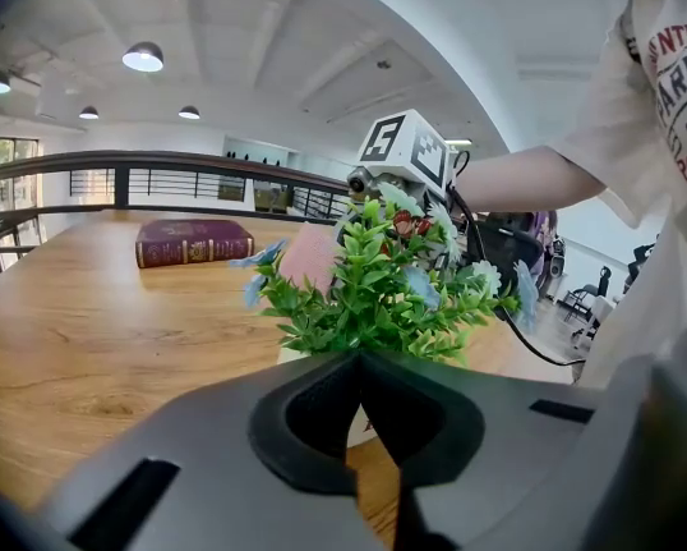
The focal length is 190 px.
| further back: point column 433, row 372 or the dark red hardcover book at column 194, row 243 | The dark red hardcover book at column 194, row 243. |
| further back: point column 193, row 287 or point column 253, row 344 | Point column 193, row 287. |
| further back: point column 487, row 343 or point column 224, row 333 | Point column 487, row 343. |
